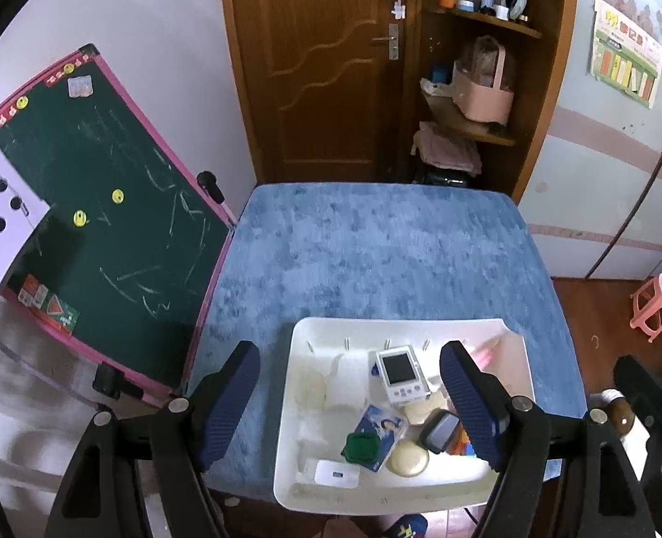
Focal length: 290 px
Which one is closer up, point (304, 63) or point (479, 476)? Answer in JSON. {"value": "point (479, 476)"}
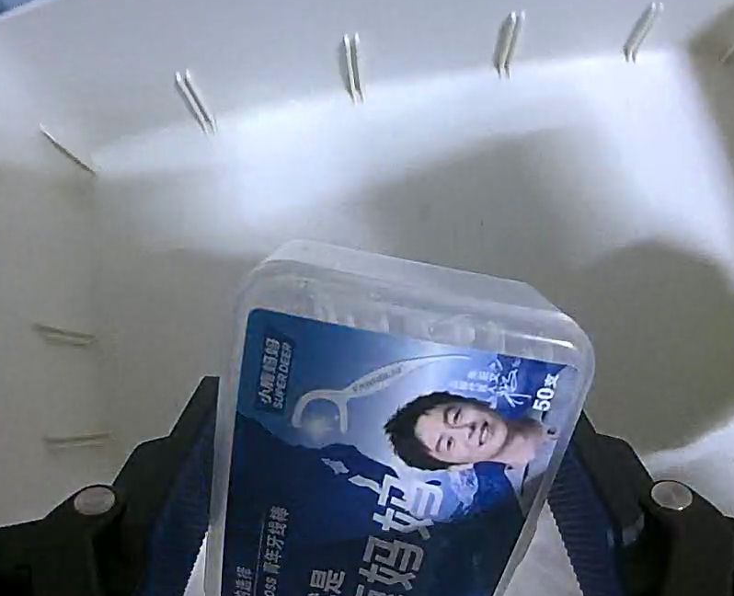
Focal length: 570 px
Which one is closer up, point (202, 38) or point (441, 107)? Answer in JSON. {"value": "point (202, 38)"}
